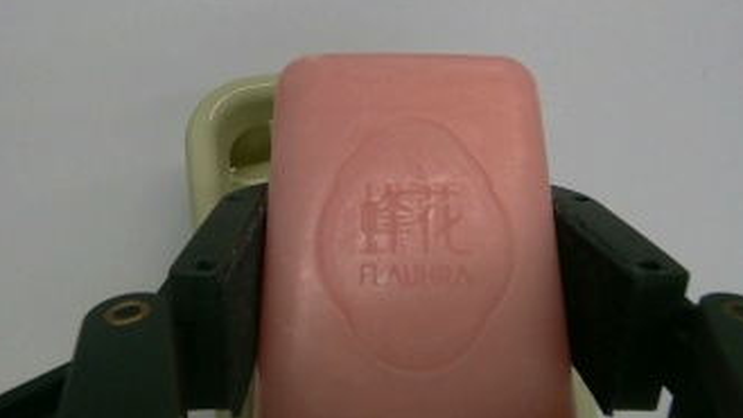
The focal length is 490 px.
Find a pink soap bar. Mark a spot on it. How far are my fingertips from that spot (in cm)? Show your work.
Where the fingertips would meet: pixel (392, 224), depth ~ 11.4 cm
Pink soap bar: pixel (414, 355), depth ~ 7.5 cm
Ahead = object depth - fingertip depth = 7.5 - 11.4 = -3.9 cm
Right of the fingertips ~ 0.0 cm
Down from the fingertips ~ 1.8 cm
Distance = sqrt(ahead**2 + right**2 + down**2) = sqrt((-3.9)**2 + 0.0**2 + 1.8**2) = 4.3 cm
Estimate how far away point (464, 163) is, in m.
0.083
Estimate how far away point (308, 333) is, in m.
0.076
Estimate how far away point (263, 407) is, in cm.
7.6
